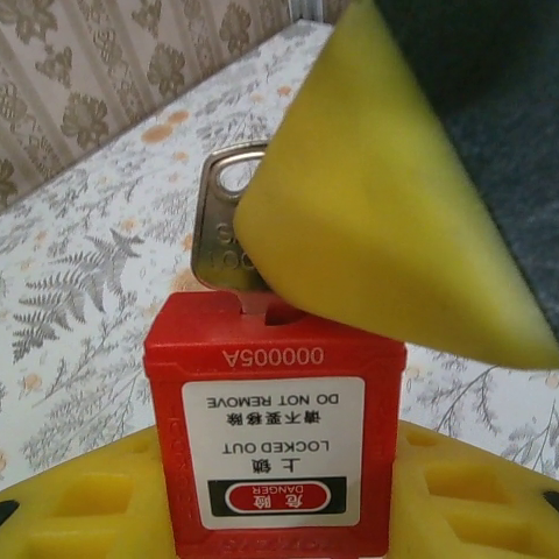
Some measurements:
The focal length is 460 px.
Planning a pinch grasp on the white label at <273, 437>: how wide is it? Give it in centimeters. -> 2.6 centimeters
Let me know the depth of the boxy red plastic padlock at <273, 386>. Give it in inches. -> 2.6 inches
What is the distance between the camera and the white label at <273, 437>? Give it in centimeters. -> 7.0 centimeters
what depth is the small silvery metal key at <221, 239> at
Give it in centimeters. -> 6.8 centimeters
